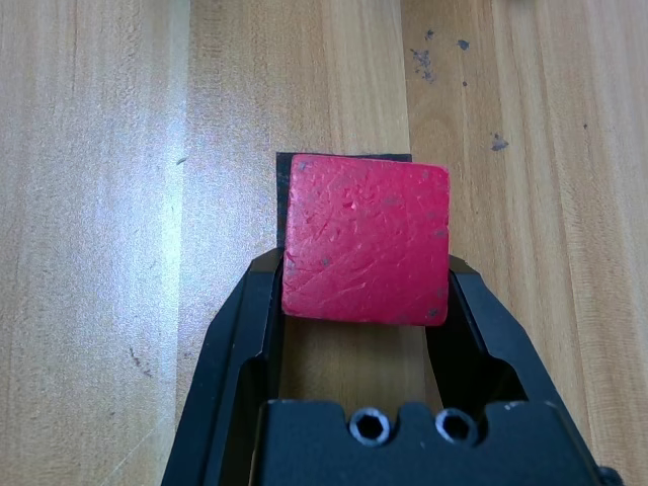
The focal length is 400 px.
The real-world distance between the red block at pixel (367, 237) and the spot at (609, 22) is approximately 16.1 cm.
Between the spot at (606, 102) and the red block at pixel (367, 237), the more distant from the lens is the spot at (606, 102).
The segment joining the spot at (606, 102) and the spot at (401, 267) has a length of 13.0 cm.
In camera coordinates, the spot at (198, 441) has a depth of 6.2 cm.
The estimated depth of the spot at (96, 377) from the camera is 11.8 cm.
The depth of the spot at (401, 267) is 9.8 cm.
